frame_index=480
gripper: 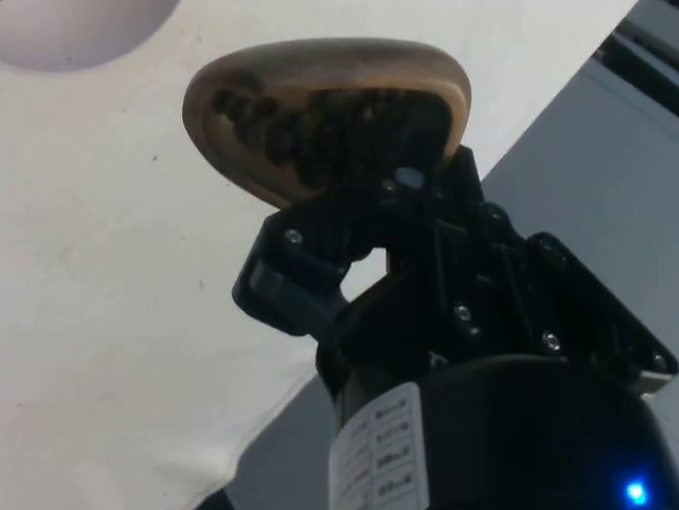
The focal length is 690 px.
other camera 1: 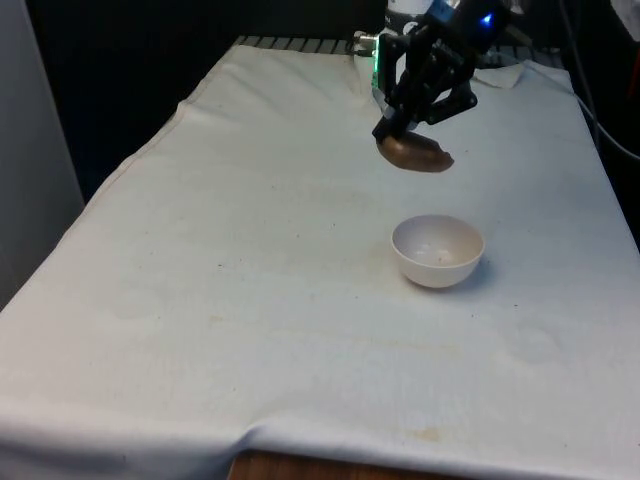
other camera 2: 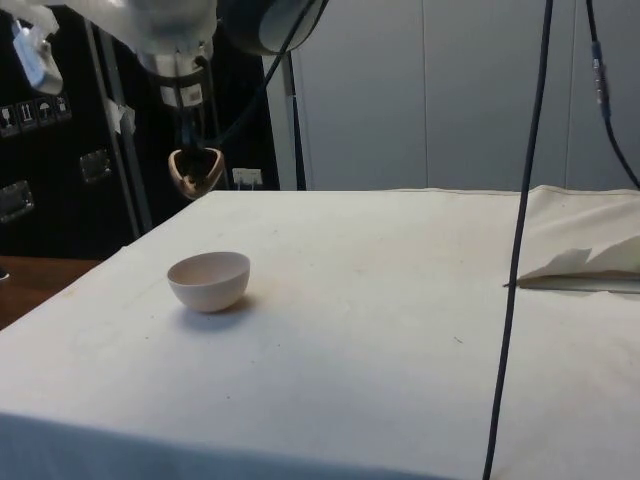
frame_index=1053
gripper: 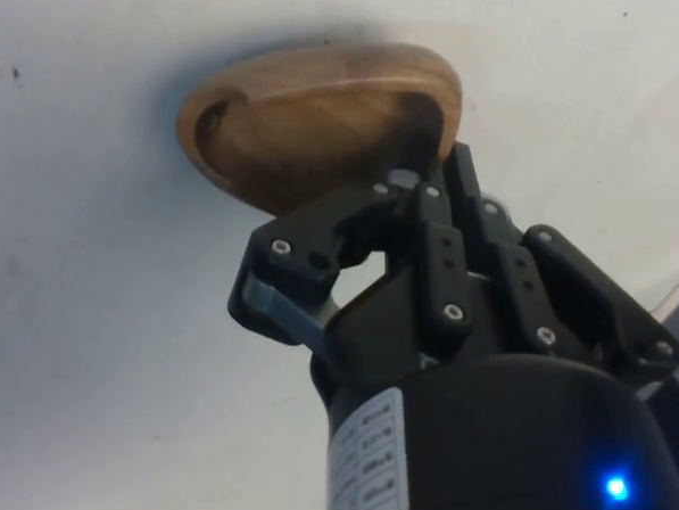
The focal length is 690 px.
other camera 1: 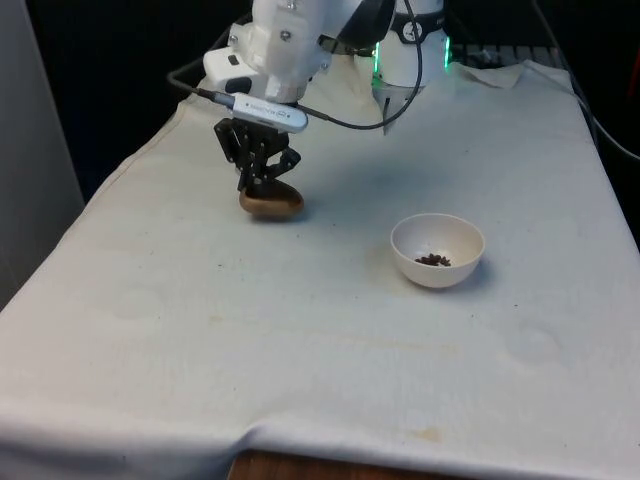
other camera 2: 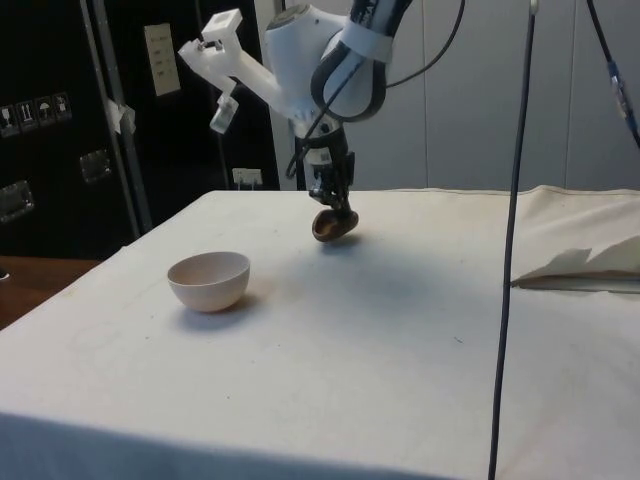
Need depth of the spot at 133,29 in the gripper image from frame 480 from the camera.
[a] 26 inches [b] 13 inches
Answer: [b]
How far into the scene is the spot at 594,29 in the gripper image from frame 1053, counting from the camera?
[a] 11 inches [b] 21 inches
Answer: [a]
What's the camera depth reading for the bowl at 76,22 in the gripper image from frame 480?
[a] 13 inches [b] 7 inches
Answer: [a]
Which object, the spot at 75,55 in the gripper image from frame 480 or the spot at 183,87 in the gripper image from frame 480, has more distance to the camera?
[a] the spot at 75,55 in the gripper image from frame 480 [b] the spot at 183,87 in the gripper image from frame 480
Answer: [b]
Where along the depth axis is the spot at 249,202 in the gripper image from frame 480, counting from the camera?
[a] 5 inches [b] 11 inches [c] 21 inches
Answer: [c]
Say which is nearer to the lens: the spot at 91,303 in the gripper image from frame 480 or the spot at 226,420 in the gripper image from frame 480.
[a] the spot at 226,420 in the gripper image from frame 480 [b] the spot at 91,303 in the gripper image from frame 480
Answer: [b]
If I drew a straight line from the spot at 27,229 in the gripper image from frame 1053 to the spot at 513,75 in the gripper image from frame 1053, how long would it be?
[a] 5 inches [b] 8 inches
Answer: [b]
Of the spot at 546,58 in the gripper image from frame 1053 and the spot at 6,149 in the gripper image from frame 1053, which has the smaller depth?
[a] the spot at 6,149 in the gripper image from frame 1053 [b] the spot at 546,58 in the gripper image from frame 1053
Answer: [a]
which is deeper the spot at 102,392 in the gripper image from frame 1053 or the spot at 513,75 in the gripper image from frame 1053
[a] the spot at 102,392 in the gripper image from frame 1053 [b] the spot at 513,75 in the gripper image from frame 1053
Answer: [a]
